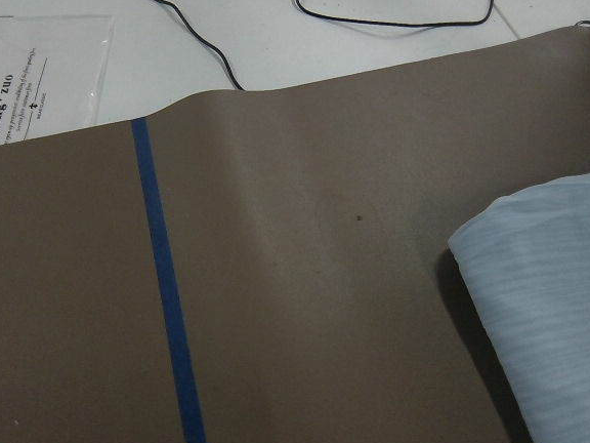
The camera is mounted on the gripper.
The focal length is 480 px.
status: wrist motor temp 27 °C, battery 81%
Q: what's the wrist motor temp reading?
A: 27 °C
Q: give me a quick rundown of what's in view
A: A brown sheet covers most of the view, with a blue strip running down its left side and a folded light blue cloth at the right edge. Behind it is a white surface with a thin black cable and a printed page that seems to be in a clear plastic sleeve.
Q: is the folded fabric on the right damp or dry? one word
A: Unknown
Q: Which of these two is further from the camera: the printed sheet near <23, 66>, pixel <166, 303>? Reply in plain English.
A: Between pixel <166, 303> and the printed sheet near <23, 66>, the one that lies farther from the camera is the printed sheet near <23, 66>.
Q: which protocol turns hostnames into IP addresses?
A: DNS
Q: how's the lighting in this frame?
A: Rather dim
